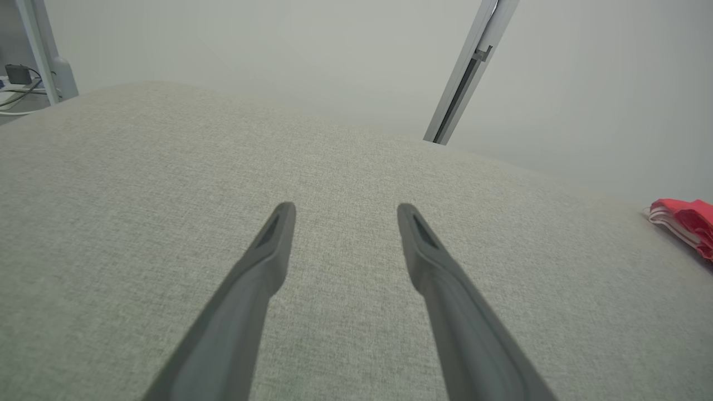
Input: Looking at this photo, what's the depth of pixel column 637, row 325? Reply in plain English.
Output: Pixel column 637, row 325 sits about 8.4 inches away.
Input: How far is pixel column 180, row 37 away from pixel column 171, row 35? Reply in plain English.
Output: Straight line: 0.9 inches.
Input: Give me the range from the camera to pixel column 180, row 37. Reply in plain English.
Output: I'd say 24.8 inches.
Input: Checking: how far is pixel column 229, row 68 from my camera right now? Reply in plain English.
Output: Looks like 26.3 inches.
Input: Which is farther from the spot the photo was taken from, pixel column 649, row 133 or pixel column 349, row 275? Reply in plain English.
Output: Pixel column 649, row 133 is further away.
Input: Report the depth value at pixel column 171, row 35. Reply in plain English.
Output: I'd say 24.7 inches.
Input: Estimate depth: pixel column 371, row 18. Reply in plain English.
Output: It's roughly 23.7 inches from the lens.
